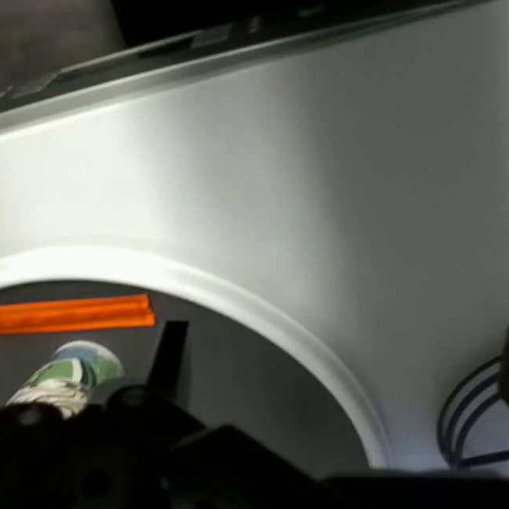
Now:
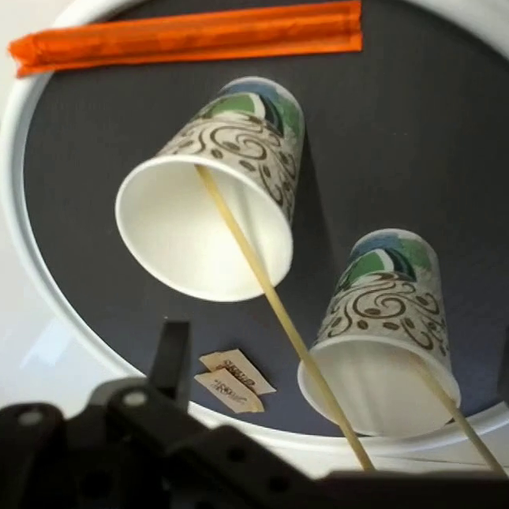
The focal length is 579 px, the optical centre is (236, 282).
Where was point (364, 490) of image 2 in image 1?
on the gripper
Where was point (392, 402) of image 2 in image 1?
out of view
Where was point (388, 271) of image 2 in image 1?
hidden
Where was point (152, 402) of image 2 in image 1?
on the gripper
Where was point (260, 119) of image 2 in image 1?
[76, 383]
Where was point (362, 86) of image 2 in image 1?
hidden
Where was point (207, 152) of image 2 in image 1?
hidden
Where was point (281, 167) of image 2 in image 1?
hidden
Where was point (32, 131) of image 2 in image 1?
out of view
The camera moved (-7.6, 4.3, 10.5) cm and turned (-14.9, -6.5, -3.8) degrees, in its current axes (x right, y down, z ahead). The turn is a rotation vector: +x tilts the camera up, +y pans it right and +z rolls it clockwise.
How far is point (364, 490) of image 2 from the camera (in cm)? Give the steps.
In image 1: it moves with the camera, so can't triangulate
Depth by eye ≈ 9.2 cm
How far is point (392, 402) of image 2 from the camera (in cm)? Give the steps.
In image 1: out of view, so can't triangulate
Depth by eye ≈ 36.0 cm
